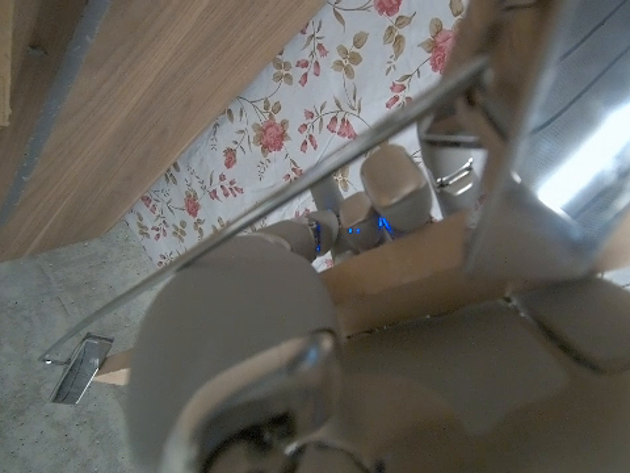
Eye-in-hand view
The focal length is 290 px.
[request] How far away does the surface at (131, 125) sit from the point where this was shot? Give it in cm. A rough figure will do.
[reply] 52 cm
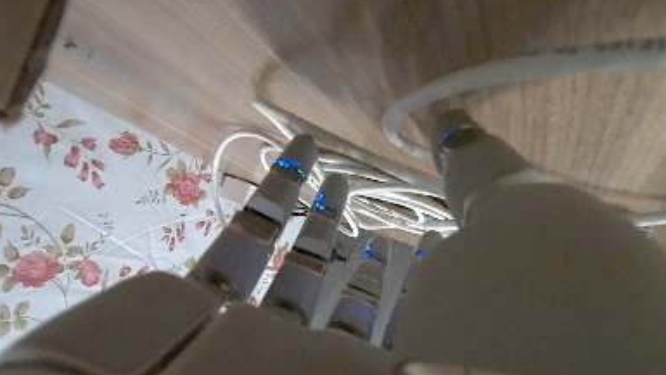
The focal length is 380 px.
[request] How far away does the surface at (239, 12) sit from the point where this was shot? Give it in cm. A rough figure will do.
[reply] 15 cm
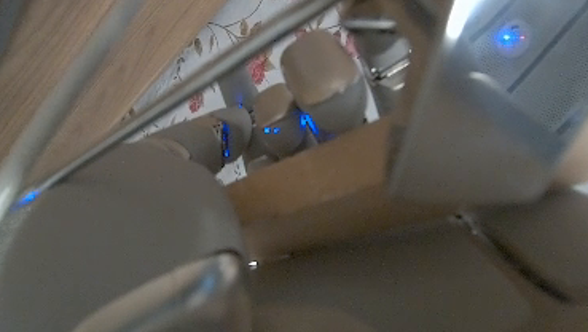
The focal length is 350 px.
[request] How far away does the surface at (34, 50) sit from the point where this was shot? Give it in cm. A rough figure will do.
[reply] 38 cm
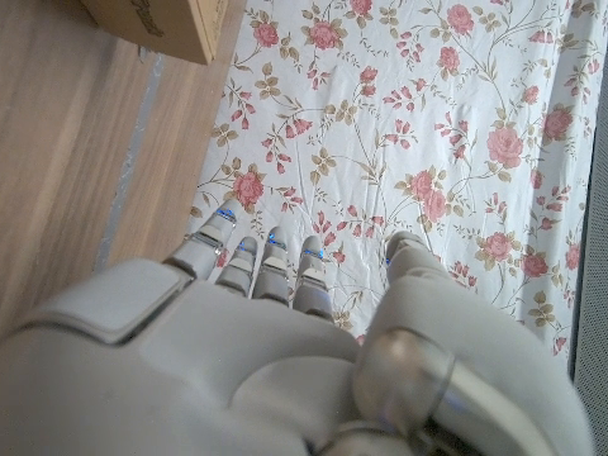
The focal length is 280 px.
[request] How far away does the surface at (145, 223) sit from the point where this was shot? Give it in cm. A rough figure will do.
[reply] 29 cm
